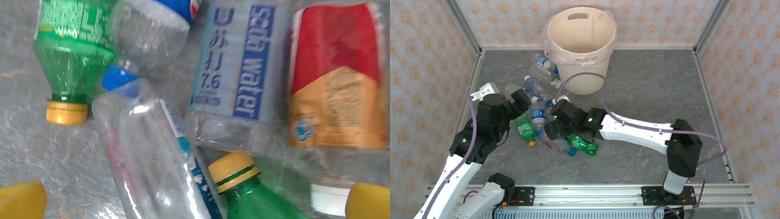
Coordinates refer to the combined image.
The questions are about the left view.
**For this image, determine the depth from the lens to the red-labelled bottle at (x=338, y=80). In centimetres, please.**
~17.7 cm

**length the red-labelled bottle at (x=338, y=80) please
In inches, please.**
~5.2 in

